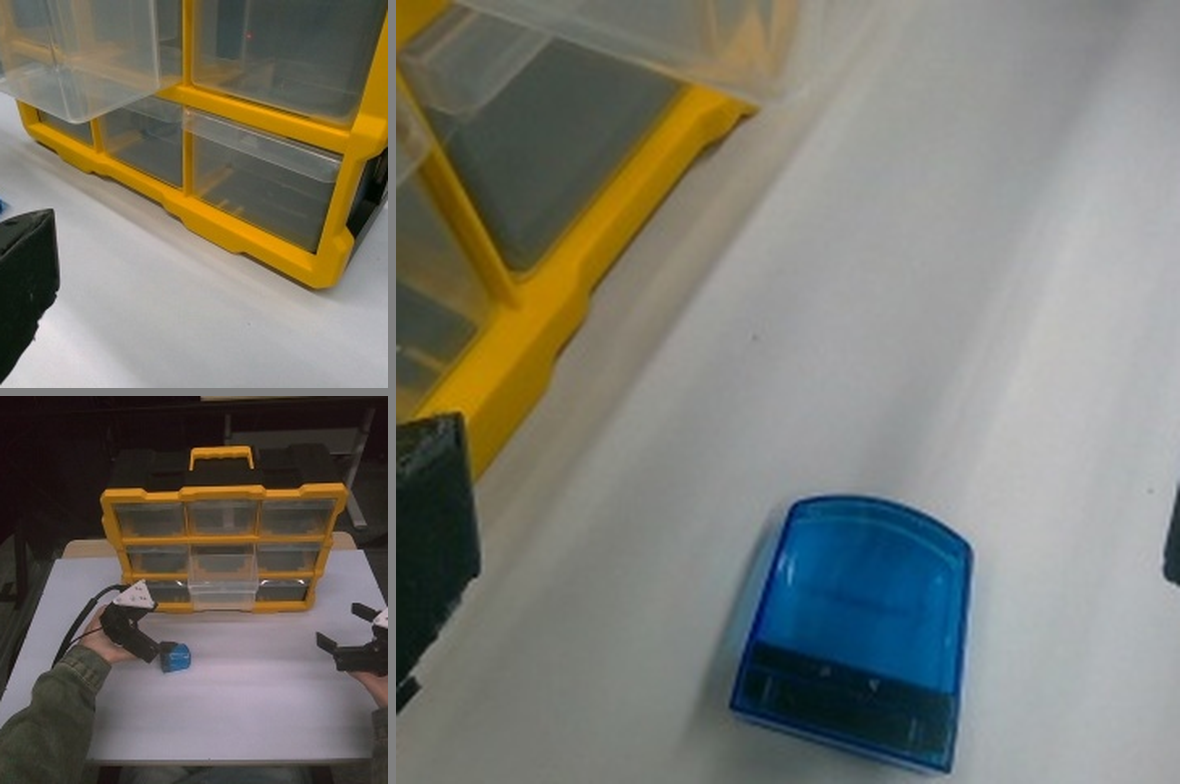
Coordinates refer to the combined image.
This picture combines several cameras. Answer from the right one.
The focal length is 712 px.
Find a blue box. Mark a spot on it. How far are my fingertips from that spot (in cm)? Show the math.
Where the fingertips would meet: pixel (819, 439), depth ≈ 11.4 cm
Blue box: pixel (854, 628), depth ≈ 16.8 cm
Forward = object depth − fingertip depth = 16.8 − 11.4 = 5.4 cm
Right of the fingertips ≈ 1.3 cm
Down from the fingertips ≈ 4.9 cm
Total distance = √(forward² + right² + down²) = √(5.4² + 1.3² + 4.9²) = 7.4 cm
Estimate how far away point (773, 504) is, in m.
0.207
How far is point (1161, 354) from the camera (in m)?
0.227
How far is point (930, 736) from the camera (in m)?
0.156
